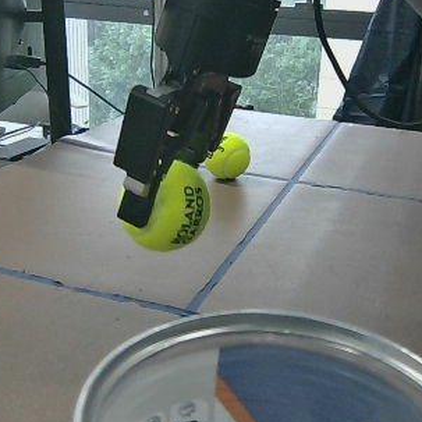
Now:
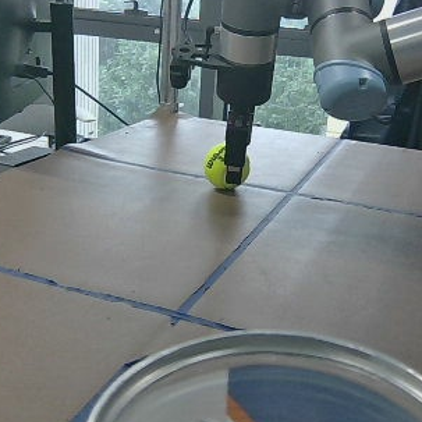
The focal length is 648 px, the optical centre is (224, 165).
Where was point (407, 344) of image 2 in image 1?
[416, 336]
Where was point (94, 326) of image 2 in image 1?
[103, 328]
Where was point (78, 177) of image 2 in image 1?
[77, 171]
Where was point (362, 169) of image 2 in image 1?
[362, 153]
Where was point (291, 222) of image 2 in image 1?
[294, 211]
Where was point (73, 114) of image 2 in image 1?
[68, 105]
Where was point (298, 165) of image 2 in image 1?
[297, 150]
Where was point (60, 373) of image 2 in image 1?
[73, 379]
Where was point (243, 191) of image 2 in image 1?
[244, 180]
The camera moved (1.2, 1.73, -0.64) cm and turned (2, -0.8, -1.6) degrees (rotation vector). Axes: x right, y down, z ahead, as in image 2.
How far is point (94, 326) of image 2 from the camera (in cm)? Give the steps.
In image 1: (103, 328)
Lens distortion: small
Corrected for the turn = (103, 328) rotated by (-2, 0.8, 1.6) degrees = (106, 348)
Disparity in y = 348 − 326 = 22 px
Pixels from centre = 348 − 165 = 183 px
Depth = (focal length × move down − pixels from centre × move ahead) / disparity = (648 × 1.73 − 183 × (-0.64)) / 22 = (1121.04 − (-117.12)) / 22 = 1238.16 / 22 = 56.3 cm
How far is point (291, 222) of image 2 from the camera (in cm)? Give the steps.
In image 1: (294, 211)
Lens distortion: small
Corrected for the turn = (294, 211) rotated by (-2, 0.8, 1.6) degrees = (302, 236)
Disparity in y = 236 − 222 = 14 px
Pixels from centre = 236 − 165 = 71 px
Depth = (focal length × move down − pixels from centre × move ahead) / disparity = (648 × 1.73 − 71 × (-0.64)) / 14 = (1121.04 − (-45.44)) / 14 = 1166.48 / 14 = 83.3 cm
